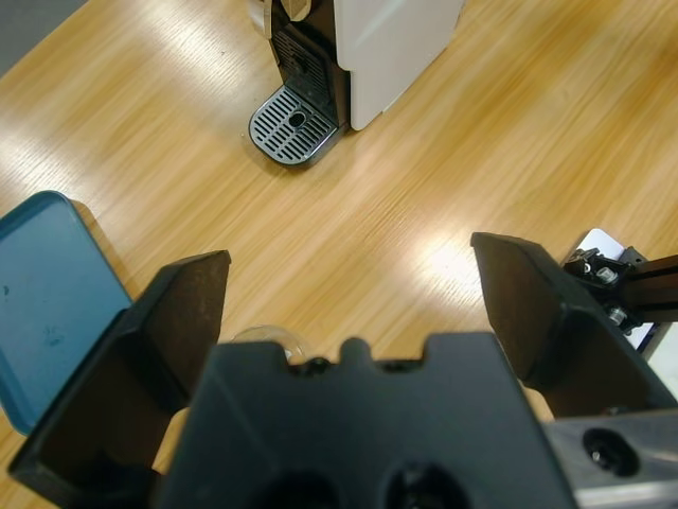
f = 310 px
Input: the surface at 578,351 or the surface at 212,222 nearer to camera
Output: The surface at 578,351.
Input: Could you work out the distance between the surface at 212,222 and the surface at 479,156 (m)? A rough figure will do.
Output: 0.32 m.
Input: how much further is the surface at 23,199 than the surface at 357,365 from the cam
Use m. A rough figure will do.
Output: 0.31 m.
Input: Along the viewing direction, how far away is the surface at 631,41 (m)? A rough figure will do.
Output: 0.40 m.
Input: What's the distance from my viewpoint to the surface at 227,148 (m)? A rough figure will do.
Output: 0.37 m.
Input: what depth is the surface at 479,156 at
Use m. A rough figure will do.
Output: 0.37 m.
